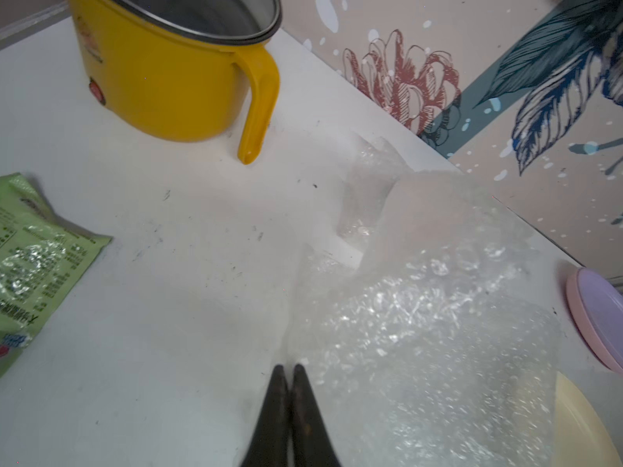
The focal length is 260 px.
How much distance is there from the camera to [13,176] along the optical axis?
169mm

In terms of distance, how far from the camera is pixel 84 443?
0.154 m

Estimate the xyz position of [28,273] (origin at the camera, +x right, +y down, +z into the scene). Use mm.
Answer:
(-192, 26, 160)

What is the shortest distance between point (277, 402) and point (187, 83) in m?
0.216

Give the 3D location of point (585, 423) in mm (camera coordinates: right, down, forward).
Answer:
(387, 252, 417)

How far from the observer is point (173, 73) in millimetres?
187

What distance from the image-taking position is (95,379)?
167 millimetres

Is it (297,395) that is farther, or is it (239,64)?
(239,64)

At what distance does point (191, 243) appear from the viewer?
0.233 metres

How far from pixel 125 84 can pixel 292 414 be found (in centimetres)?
25.0

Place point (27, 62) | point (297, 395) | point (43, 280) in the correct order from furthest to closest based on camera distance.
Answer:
point (27, 62) > point (43, 280) > point (297, 395)

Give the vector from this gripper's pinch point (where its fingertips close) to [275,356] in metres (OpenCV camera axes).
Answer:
(-0.024, 0.055, 0.139)

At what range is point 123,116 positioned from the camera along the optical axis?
0.759 feet

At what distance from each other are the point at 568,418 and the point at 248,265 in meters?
0.490

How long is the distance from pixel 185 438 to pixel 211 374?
40 millimetres

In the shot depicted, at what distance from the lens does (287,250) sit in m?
0.282

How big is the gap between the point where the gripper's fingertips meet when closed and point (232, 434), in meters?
0.148

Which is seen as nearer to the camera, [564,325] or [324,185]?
[324,185]

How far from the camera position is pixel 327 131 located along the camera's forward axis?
39.9 centimetres

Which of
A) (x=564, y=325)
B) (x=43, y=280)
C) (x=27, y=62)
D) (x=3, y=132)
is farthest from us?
(x=564, y=325)

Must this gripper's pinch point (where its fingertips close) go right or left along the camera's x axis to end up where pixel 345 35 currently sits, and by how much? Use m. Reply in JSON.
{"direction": "right", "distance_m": 0.068}

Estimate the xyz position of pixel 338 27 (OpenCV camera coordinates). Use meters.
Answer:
(0.045, -0.342, 0.465)

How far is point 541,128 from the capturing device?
0.526 metres

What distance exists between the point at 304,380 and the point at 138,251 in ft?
0.626

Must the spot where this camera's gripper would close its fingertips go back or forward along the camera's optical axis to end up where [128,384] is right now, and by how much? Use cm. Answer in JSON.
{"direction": "forward", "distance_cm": 7.9}

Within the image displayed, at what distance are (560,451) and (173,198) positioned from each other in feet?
1.787
